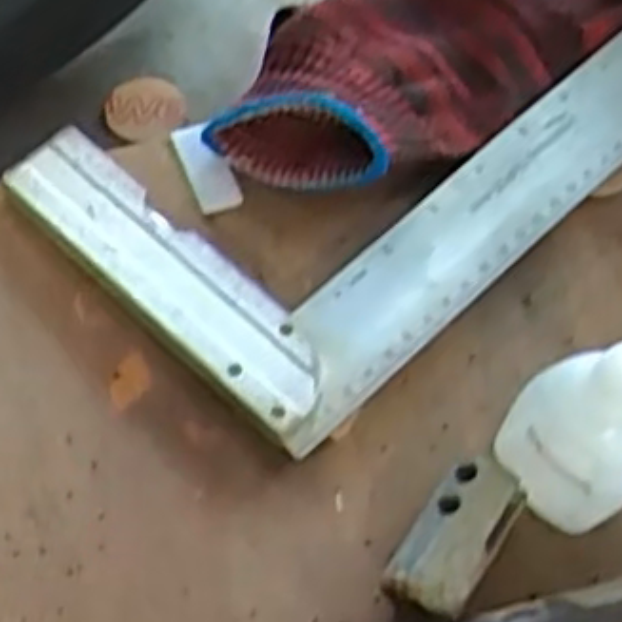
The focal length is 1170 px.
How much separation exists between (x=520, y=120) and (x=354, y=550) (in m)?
0.182

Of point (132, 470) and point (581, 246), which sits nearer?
point (132, 470)

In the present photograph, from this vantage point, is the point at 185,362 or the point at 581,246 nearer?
the point at 185,362

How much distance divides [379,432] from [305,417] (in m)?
0.031

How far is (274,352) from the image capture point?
1.281ft

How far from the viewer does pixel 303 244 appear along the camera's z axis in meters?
0.431

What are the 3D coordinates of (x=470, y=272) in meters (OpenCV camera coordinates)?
(0.056, -0.013, 0.419)

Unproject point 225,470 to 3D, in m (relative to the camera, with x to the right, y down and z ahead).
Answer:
(-0.028, 0.053, 0.382)

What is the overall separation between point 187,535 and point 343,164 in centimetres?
14.6

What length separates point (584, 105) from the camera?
18.25 inches

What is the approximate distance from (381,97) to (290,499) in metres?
0.165

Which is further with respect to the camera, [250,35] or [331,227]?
[250,35]

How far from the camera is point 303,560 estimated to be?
368 mm

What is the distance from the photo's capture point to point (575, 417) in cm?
34.6

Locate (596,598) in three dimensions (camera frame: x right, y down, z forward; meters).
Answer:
(0.084, 0.085, 0.349)

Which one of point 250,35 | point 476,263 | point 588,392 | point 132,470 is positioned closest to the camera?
point 588,392

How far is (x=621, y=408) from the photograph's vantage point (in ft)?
1.092

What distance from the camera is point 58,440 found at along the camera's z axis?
1.243 ft

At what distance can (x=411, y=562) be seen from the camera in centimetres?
34.8

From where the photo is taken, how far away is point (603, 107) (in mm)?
463

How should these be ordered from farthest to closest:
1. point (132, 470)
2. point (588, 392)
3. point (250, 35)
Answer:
point (250, 35), point (132, 470), point (588, 392)

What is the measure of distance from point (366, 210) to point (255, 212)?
4.1 centimetres
